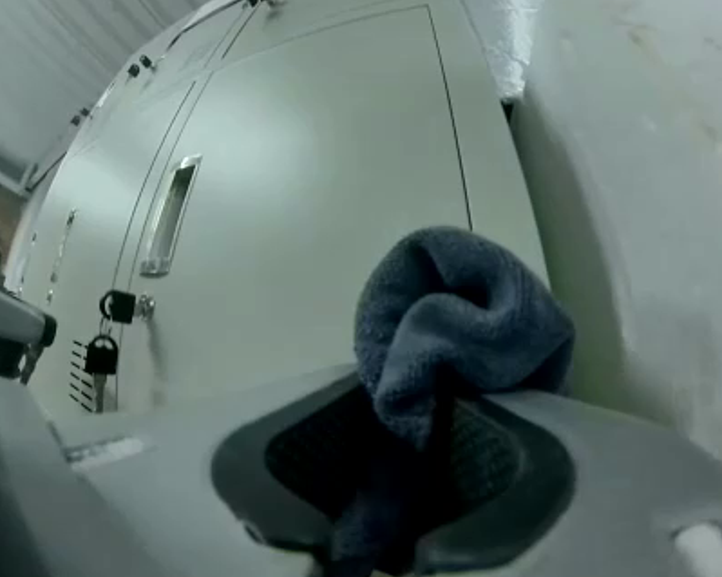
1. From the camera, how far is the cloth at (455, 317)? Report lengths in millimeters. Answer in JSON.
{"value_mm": 77}
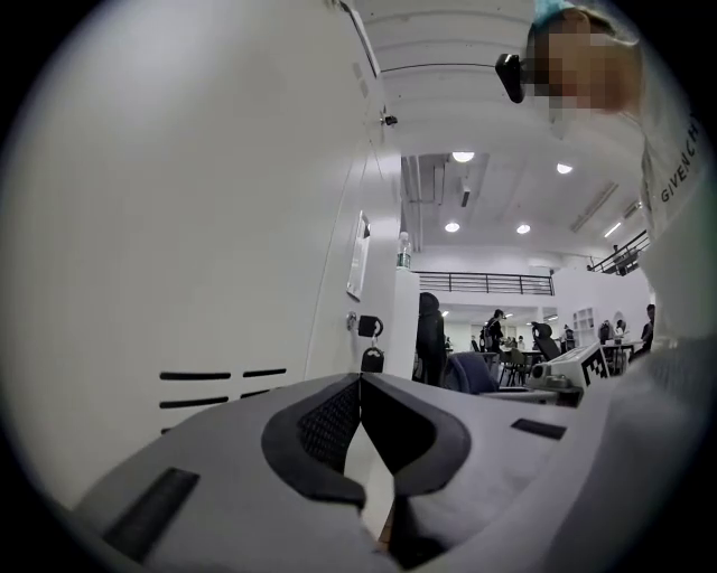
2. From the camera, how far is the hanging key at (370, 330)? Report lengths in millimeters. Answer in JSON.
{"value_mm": 168}
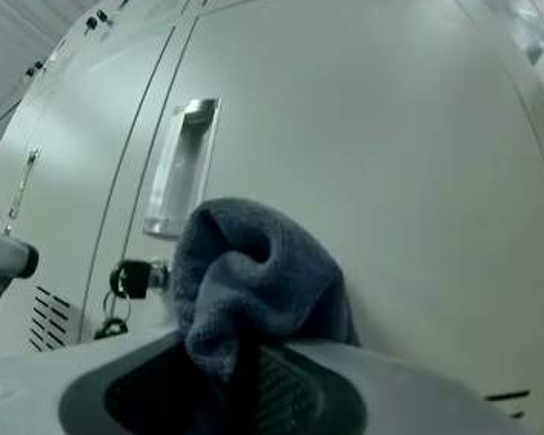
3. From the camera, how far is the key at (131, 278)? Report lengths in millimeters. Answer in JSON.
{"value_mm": 104}
